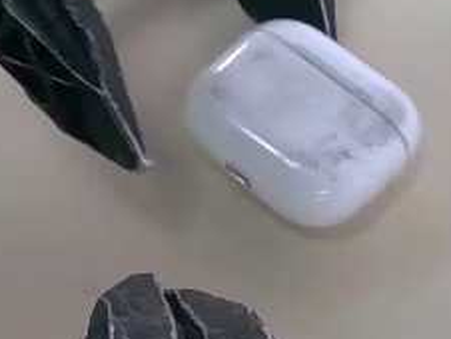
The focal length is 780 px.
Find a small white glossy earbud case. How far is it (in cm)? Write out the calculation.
Pixel: (306, 124)
Edges: (228, 51), (379, 190)
Span in pixels = sqrt((379 - 228)^2 + (190 - 51)^2) = 205 px
Physical span: about 5.1 cm
Distance = focal length * physical span / span in pixels = 780 * 5.1 / 205 = 19.4 cm
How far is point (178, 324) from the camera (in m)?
0.082
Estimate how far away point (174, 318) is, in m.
0.083
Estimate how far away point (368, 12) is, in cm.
21.5
